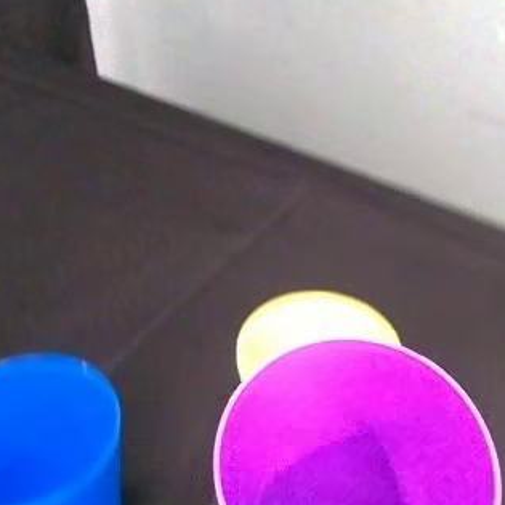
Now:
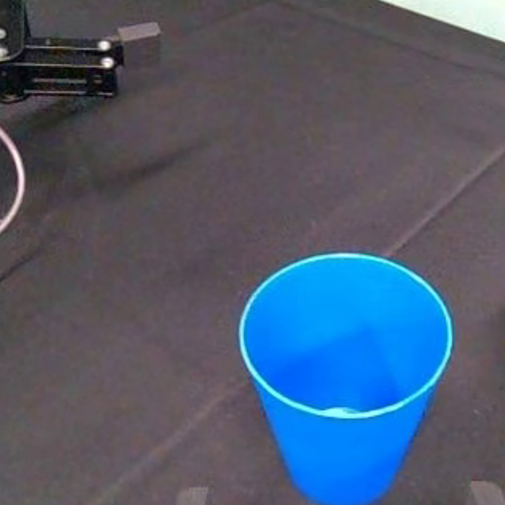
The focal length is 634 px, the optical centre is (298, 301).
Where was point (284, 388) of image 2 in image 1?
out of view
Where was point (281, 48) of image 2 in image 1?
[55, 145]
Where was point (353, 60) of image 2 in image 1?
[124, 156]
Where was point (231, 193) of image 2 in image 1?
out of view
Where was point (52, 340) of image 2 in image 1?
out of view
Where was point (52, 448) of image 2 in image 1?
out of view
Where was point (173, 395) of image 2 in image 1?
out of view
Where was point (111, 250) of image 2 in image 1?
out of view
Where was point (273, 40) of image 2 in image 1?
[48, 137]
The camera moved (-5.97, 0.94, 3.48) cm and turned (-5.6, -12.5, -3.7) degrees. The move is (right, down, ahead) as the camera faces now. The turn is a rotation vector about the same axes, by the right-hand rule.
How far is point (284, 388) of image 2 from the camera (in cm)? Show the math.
Same point in image 1: out of view, so can't triangulate
Depth by eye ≈ 23.6 cm
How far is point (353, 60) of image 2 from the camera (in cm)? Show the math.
Same point in image 1: (124, 156)
Lens distortion: small
Corrected for the turn = (124, 156) rotated by (5.6, 12.5, 3.7) degrees = (275, 88)
Shift in x = 275 - 353 = -78 px
Pixels from centre = 275 - 298 = -23 px
Depth = (focal length × move right - pixels from centre × move ahead) / shift = (634 × (-5.97) - (-23) × 3.48) / (-78) = (-3784.98 - (-80.04)) / (-78) = -3704.94 / (-78) = 47.5 cm
